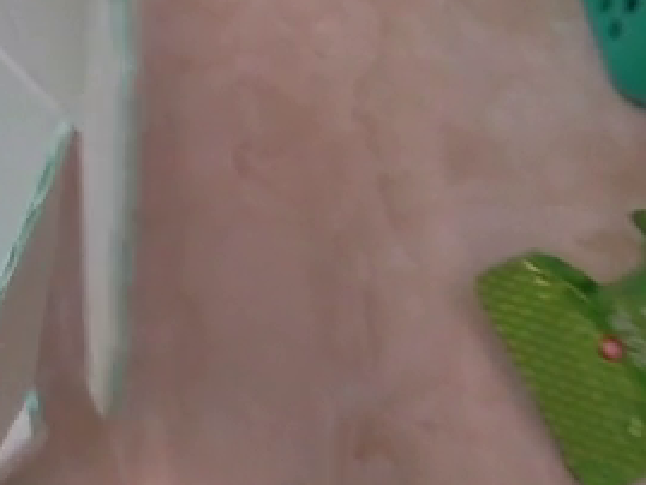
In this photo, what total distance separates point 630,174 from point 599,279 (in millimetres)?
43

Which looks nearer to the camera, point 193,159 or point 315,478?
point 315,478

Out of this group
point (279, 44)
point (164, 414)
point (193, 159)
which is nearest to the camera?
point (164, 414)

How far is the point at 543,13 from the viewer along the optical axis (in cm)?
33.9

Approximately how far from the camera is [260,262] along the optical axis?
266mm

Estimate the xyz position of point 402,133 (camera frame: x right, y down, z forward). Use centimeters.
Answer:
(2.4, -3.4, 29.9)

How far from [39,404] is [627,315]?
0.525 feet

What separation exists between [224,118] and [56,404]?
0.100 meters

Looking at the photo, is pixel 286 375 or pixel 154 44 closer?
pixel 286 375

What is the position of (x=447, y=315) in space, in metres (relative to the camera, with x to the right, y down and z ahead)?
(0.035, 0.021, 0.277)

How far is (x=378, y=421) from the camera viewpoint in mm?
257

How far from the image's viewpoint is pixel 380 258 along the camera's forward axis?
27.8 cm

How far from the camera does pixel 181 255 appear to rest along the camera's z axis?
0.259m

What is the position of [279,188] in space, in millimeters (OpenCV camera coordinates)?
(-13, -16, 278)

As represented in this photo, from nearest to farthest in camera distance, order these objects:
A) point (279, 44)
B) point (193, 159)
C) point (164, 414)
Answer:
point (164, 414)
point (193, 159)
point (279, 44)

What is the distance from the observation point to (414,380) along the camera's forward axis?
265mm

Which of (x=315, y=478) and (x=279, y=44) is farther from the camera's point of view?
(x=279, y=44)

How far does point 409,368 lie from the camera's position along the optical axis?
267mm

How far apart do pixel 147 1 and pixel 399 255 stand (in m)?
0.111

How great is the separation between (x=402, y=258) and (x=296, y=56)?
0.073m

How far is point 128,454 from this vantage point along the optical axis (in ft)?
0.763

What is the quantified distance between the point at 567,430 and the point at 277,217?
99 millimetres

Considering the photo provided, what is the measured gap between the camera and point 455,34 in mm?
323
